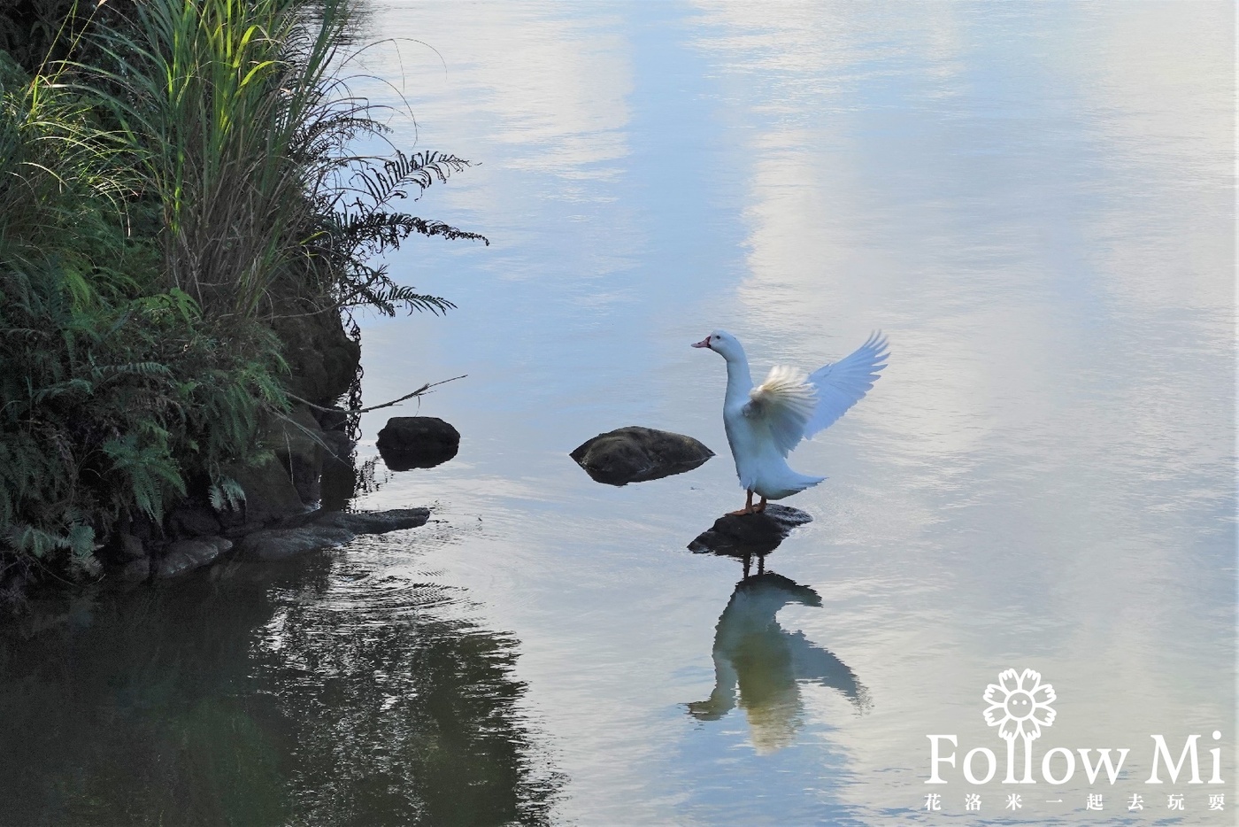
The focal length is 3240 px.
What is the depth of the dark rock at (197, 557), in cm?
1264.1
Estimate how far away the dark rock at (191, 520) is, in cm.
1301.6
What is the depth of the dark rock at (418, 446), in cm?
1520.3
